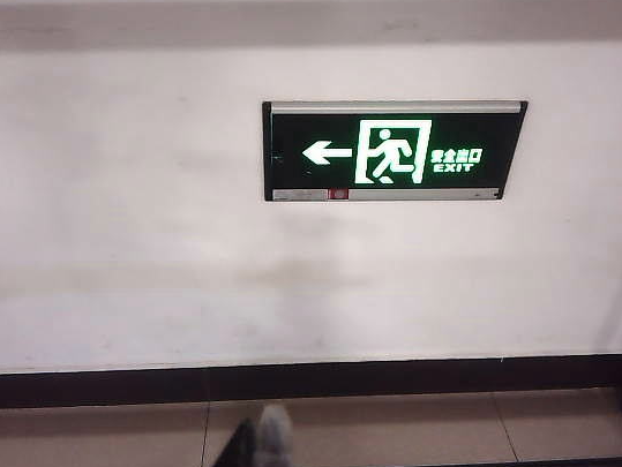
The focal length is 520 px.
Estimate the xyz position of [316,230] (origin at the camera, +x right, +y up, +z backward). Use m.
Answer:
(0.010, 0.006, -0.890)

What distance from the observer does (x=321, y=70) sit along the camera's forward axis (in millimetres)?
724

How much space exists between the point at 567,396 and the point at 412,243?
57.9cm

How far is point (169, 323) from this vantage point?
1.01m

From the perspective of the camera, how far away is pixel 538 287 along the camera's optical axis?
39.62 inches

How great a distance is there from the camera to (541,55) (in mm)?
731

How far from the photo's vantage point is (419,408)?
3.772 feet

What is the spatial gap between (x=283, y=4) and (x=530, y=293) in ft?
2.30

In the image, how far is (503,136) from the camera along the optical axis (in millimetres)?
797

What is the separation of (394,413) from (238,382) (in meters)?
0.34

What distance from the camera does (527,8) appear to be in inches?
27.28

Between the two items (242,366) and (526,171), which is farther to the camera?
(242,366)

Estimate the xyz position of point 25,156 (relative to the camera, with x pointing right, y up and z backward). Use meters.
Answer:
(-0.423, 0.115, -0.773)

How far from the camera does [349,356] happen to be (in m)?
1.11

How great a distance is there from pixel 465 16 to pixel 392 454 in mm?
818

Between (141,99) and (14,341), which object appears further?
(14,341)

